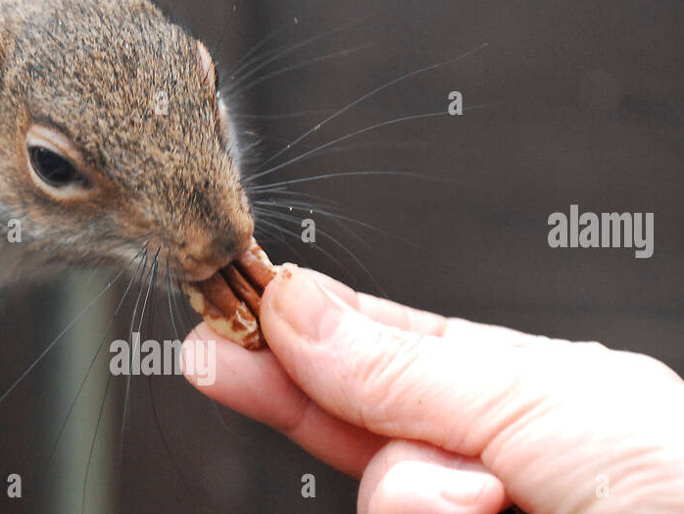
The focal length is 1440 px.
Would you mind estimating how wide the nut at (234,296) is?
~1.6 cm.
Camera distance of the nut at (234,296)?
~30.8 cm.
